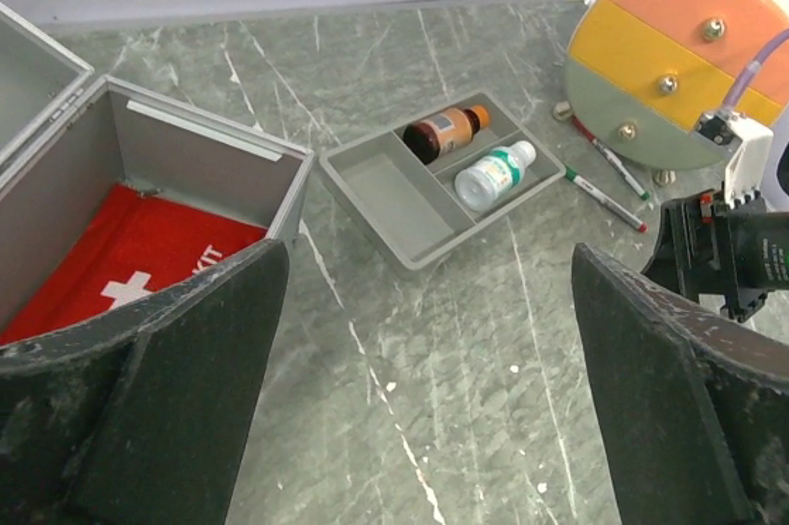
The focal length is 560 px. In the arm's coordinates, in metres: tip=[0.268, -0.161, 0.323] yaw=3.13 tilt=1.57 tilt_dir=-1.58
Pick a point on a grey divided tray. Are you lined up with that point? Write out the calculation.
Grey divided tray: pixel (400, 199)
Spot straight below the gripper: (311, 496)
Error right in the picture ~ 0.041 m
Error up in the picture ~ 0.269 m
Picture right, in the arm's axes = (cos(yaw), sin(yaw)) = (cos(3.13), sin(3.13)) = (-1.000, 0.012)
Picture up, in the arm's axes = (-sin(yaw), cos(yaw)) = (-0.012, -1.000)
Move = error right * picture right + error up * picture up = 0.041 * (-1.000, 0.012) + 0.269 * (-0.012, -1.000) = (-0.044, -0.269) m
Target = tip + move = (0.268, -0.161) + (-0.044, -0.269) = (0.224, -0.430) m
Distance to move = sqrt((-0.044)**2 + (-0.269)**2) = 0.273 m
Lined up (within 0.02 m)? 0.273 >= 0.02, so no
